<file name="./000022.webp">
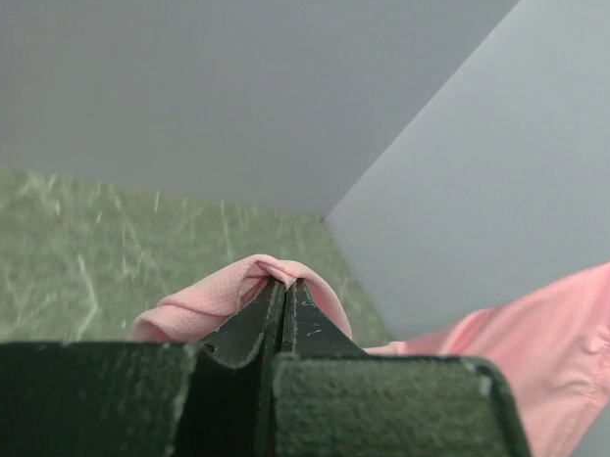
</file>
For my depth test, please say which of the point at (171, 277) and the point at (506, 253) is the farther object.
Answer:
the point at (506, 253)
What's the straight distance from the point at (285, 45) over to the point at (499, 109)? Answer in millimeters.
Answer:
around 480 mm
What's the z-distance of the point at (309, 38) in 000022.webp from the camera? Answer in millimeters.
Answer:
around 648 mm
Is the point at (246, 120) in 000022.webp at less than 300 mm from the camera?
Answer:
no
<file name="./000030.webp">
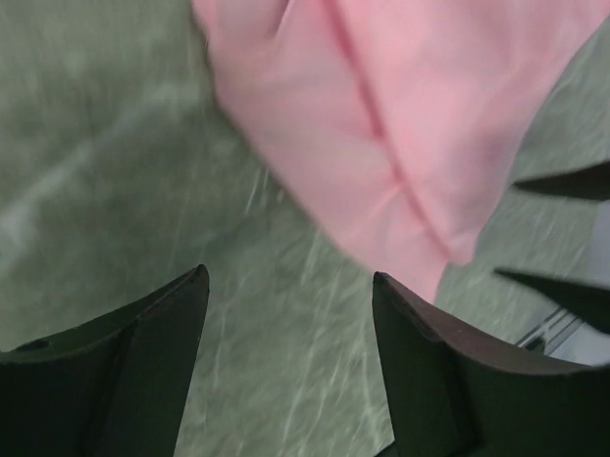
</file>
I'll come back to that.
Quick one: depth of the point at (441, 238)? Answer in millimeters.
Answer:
around 325 mm
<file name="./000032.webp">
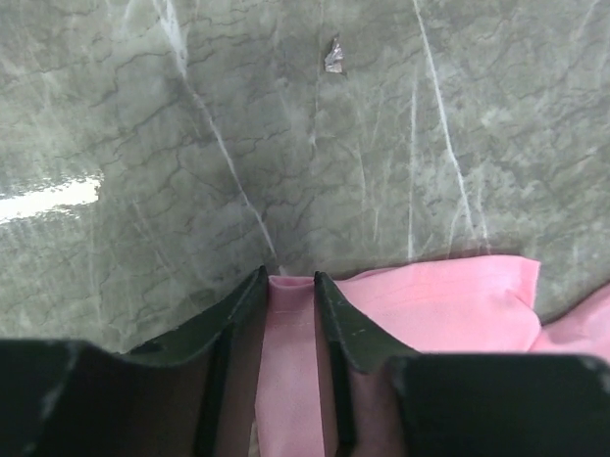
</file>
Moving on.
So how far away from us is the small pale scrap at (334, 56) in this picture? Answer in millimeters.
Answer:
around 150 mm
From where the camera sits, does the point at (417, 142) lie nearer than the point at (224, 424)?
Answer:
no
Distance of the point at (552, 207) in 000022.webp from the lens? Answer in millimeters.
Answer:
around 729 mm
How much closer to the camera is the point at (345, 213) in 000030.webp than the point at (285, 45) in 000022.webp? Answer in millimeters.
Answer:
388 mm
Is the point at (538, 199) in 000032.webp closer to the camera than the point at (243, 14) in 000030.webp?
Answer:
no
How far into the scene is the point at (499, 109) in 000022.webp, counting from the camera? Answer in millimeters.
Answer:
around 809 mm
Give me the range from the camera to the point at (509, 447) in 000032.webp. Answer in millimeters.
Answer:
around 29 mm
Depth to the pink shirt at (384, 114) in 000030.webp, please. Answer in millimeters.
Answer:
around 251 mm
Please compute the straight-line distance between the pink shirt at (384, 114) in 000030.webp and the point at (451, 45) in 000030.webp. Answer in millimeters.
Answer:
around 84 mm
